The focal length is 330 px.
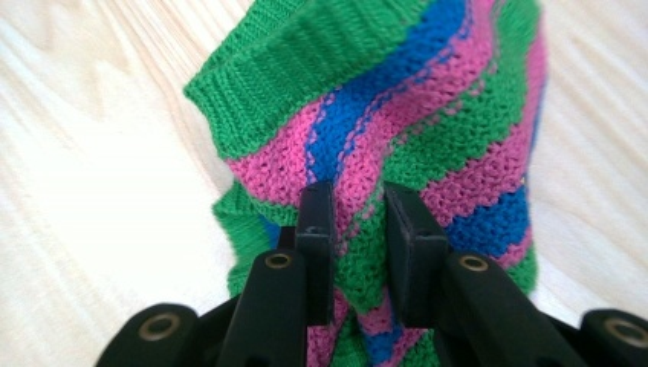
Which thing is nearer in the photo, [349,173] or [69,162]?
[349,173]

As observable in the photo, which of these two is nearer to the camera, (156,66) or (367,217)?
(367,217)

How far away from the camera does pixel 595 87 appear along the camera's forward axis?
0.143 m

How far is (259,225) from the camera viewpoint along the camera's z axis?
0.119 metres

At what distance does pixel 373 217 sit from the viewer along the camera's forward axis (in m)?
0.089

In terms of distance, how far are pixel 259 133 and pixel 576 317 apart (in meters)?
0.140

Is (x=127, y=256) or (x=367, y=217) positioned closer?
(x=367, y=217)

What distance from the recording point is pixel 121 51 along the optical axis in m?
0.148

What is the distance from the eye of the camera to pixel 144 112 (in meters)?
0.144

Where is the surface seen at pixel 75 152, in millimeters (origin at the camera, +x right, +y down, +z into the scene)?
(-107, -13, 142)

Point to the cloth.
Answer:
[398, 138]

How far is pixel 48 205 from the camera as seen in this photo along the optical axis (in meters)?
0.139

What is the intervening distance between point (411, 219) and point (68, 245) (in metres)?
0.141

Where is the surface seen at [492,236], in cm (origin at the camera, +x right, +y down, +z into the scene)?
(4.4, 1.4, 8.7)

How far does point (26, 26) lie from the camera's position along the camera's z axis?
5.92 inches

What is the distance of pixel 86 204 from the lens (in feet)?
0.454

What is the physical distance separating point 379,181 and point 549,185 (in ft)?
0.296

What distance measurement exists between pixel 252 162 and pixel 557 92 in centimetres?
13.4
